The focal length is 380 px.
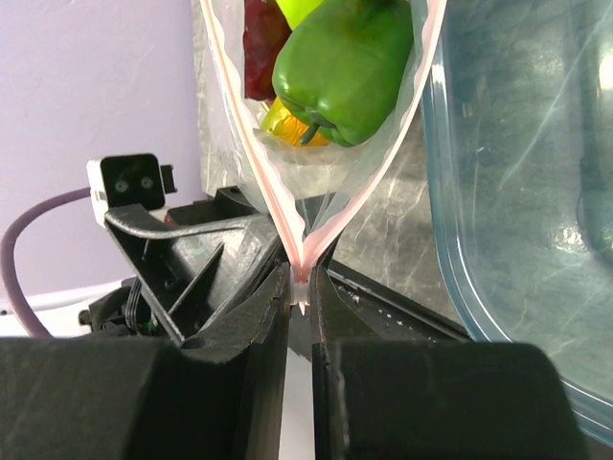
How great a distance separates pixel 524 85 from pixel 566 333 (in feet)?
0.48

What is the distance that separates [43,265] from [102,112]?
0.945ft

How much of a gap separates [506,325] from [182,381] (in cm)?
25.5

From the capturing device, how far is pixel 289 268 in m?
0.14

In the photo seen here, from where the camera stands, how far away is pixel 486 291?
258mm

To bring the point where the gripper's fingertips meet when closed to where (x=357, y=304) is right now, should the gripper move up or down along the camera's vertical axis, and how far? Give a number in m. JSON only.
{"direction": "down", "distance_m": 0.057}

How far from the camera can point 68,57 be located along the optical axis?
599mm

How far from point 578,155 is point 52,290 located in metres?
0.79

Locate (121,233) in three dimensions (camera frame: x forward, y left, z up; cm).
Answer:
(21.4, 11.0, -0.3)

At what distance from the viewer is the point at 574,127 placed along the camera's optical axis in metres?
0.20

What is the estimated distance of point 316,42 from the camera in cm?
20.7

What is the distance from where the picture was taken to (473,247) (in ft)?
0.86

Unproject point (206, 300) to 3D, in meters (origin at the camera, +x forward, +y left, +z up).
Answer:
(0.190, 0.054, -0.037)

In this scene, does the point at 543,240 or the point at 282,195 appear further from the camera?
the point at 543,240

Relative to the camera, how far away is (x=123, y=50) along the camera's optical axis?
0.64 m

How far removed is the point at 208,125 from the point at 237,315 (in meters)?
0.62

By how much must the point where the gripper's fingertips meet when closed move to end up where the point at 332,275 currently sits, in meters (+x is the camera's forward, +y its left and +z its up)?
(0.252, -0.026, -0.032)

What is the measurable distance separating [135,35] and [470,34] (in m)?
0.61

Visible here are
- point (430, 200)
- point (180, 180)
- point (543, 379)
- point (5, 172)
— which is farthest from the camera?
point (180, 180)

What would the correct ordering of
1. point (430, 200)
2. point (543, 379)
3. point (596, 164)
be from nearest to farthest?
point (543, 379) → point (596, 164) → point (430, 200)

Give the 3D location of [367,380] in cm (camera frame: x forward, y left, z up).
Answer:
(3.2, -0.5, -1.3)

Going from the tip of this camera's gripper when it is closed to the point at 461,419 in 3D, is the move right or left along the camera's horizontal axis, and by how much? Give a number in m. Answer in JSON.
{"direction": "right", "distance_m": 0.017}

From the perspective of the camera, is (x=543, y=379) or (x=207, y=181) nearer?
(x=543, y=379)

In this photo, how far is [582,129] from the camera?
0.648 feet

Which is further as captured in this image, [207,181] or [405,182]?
[207,181]

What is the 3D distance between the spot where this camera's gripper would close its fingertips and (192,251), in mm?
74

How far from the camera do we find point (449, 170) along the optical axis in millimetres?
269
